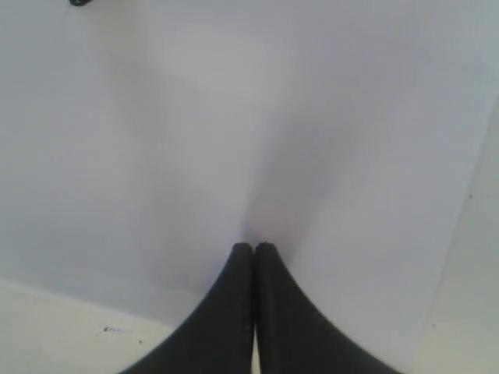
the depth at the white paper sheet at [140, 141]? It's 128 mm away.
